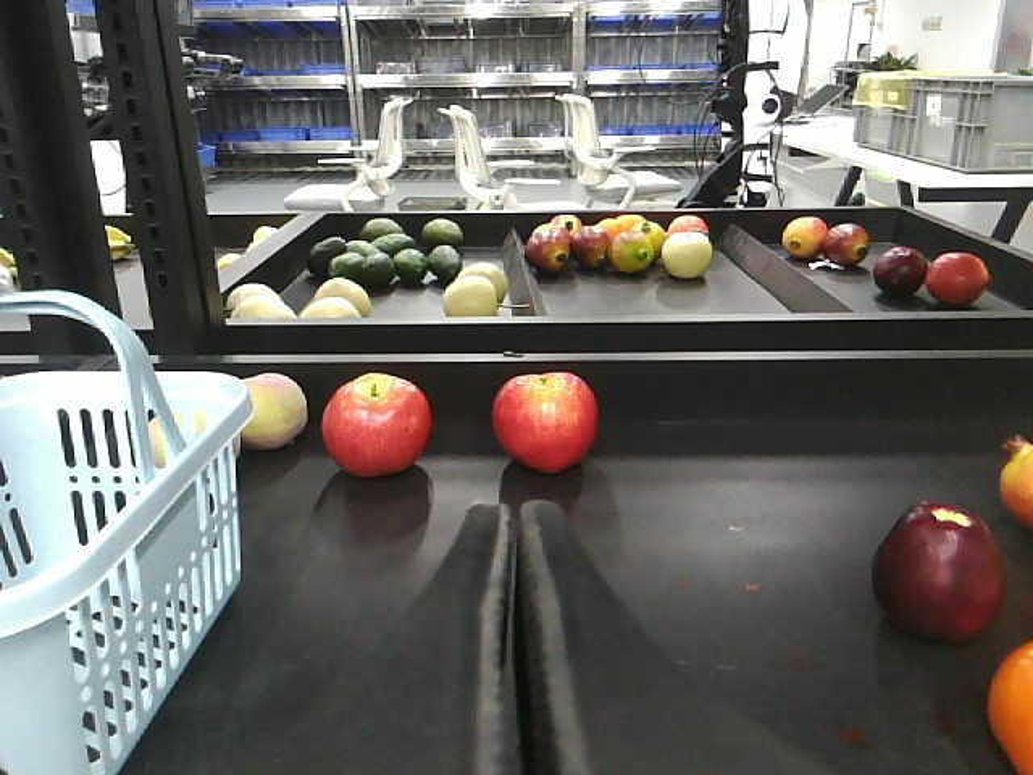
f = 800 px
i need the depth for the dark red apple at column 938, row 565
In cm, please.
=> About 49.1 cm.
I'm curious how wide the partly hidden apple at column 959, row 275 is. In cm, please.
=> Close to 8.1 cm.
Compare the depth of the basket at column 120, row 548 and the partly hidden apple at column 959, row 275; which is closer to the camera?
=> The nearer one is the basket.
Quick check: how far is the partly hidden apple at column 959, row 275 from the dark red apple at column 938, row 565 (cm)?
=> roughly 78.5 cm
